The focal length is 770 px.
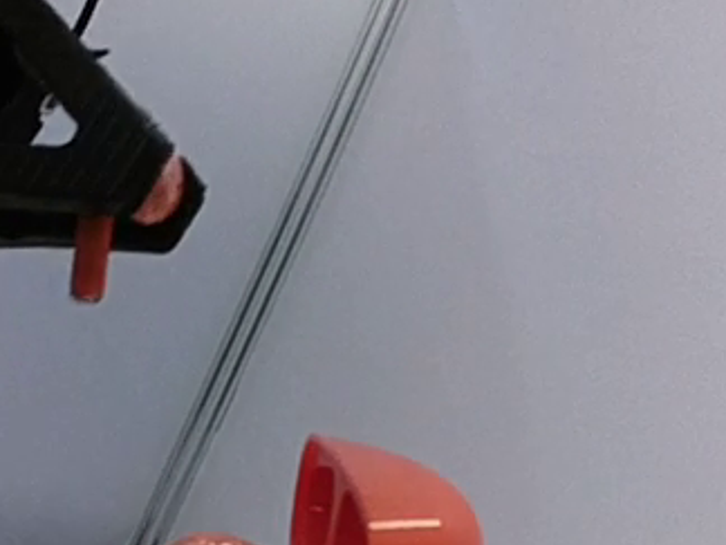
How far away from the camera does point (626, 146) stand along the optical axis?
0.792 m

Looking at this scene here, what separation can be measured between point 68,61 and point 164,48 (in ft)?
2.465

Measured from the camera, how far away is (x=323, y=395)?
0.905 metres

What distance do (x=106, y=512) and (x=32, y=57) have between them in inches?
35.21

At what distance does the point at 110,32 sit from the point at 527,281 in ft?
1.685

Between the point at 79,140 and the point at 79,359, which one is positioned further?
the point at 79,359

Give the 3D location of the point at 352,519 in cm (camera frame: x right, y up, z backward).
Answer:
(-0.1, -2.3, -7.1)

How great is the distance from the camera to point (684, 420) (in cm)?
65.9

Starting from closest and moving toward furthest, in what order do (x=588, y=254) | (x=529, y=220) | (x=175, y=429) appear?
1. (x=588, y=254)
2. (x=529, y=220)
3. (x=175, y=429)

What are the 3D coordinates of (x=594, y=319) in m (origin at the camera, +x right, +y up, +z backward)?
(0.232, -0.043, -0.747)

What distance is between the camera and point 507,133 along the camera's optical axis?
0.891 m

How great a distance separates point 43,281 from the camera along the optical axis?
77.9 centimetres

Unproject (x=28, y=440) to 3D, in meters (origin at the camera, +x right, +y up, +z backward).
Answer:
(-0.377, -0.191, -0.802)

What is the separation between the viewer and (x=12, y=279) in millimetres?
750

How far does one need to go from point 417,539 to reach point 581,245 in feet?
2.476

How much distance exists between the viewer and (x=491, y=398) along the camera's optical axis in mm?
780

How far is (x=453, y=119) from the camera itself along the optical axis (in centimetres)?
94.5

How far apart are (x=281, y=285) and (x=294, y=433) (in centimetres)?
20.5

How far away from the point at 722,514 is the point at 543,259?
0.322m

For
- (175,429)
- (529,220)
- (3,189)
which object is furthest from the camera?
(175,429)

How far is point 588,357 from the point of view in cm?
73.7

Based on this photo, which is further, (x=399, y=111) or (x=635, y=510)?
(x=399, y=111)

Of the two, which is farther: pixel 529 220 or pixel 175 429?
pixel 175 429
